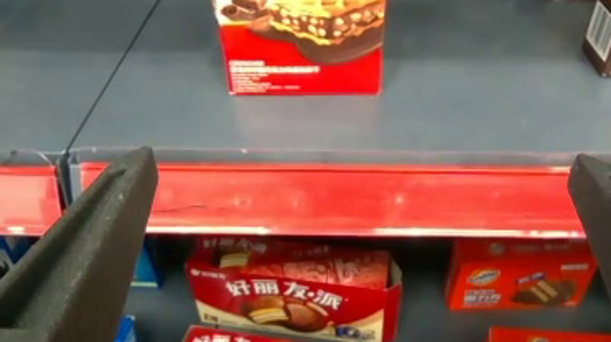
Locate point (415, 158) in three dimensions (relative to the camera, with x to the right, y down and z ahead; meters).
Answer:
(0.057, -0.006, 0.273)

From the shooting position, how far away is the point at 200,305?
60.8 centimetres

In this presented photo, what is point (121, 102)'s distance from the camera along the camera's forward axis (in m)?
0.31

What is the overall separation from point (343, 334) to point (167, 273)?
9.41 inches

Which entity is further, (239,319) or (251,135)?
(239,319)

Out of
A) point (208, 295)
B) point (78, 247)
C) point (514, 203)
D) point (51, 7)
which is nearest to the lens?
point (78, 247)

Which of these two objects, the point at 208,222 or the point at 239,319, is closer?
the point at 208,222

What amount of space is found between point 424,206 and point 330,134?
0.06 m

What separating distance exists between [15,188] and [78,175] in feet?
0.12

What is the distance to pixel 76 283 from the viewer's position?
8.4cm

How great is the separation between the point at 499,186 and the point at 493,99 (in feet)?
0.21

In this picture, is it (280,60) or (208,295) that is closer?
(280,60)

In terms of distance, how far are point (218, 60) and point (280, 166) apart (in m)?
0.11

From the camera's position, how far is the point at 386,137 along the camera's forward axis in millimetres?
282

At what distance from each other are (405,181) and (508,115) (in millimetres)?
77

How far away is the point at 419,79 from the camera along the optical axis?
325 millimetres

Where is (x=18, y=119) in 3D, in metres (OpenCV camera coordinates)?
(-0.159, -0.029, 0.306)

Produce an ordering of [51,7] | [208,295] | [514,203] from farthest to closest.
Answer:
[208,295] → [51,7] → [514,203]

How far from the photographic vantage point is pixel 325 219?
0.27m

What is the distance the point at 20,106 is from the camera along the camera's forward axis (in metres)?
0.32

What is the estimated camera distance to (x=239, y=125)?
29.3cm

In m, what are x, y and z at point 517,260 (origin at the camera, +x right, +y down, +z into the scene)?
(0.226, 0.096, 0.556)

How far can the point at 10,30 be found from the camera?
0.40 meters
